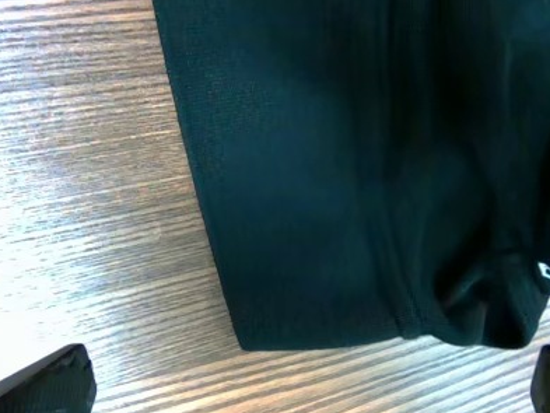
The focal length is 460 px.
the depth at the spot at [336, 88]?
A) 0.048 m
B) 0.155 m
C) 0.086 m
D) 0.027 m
B
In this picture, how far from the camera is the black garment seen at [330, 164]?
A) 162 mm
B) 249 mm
A
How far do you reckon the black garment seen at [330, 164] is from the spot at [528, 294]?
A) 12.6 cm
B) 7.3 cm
A
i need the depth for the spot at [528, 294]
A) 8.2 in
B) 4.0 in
A
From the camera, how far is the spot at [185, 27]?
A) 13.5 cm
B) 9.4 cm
A
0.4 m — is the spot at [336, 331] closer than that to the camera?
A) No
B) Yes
B
